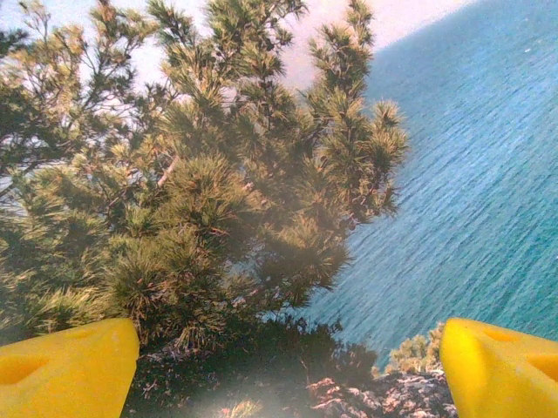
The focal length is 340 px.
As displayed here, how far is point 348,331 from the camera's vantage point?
113 mm

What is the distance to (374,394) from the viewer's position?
0.116 m

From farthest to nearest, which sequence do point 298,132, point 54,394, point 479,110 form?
point 479,110 → point 298,132 → point 54,394

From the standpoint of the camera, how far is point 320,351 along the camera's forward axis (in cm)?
11.0

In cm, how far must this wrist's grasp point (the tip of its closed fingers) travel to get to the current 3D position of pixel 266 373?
2.0

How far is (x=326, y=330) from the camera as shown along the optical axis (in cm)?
11.1

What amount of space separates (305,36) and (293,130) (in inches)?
1.21

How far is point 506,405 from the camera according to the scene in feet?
0.219

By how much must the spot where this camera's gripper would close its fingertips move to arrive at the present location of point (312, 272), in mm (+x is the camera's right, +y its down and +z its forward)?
(8, -15, 16)

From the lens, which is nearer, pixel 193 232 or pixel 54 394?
pixel 54 394

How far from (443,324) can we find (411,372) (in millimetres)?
21

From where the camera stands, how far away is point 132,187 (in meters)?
0.094

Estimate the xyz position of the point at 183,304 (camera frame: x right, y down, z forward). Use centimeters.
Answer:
(-2.8, 2.7, 9.8)

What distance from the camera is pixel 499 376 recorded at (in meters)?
0.069

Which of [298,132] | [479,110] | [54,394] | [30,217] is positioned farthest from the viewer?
[479,110]

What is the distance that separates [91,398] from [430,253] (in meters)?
0.110

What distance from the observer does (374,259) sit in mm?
116

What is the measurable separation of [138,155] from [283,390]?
0.083m

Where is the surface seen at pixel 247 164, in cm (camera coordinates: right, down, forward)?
(-1.1, -1.4, 10.3)

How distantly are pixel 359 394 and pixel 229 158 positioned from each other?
8.9 cm

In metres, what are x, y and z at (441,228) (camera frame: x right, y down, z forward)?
(0.058, 0.007, 0.124)

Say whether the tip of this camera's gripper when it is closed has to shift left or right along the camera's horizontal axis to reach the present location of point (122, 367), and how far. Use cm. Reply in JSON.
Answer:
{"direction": "left", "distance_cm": 4.3}

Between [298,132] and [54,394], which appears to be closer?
[54,394]

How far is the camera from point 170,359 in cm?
9.6

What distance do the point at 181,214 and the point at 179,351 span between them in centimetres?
3.9

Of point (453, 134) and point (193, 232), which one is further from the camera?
point (453, 134)

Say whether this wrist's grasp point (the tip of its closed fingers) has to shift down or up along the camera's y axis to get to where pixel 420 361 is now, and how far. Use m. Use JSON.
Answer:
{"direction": "down", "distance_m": 0.020}
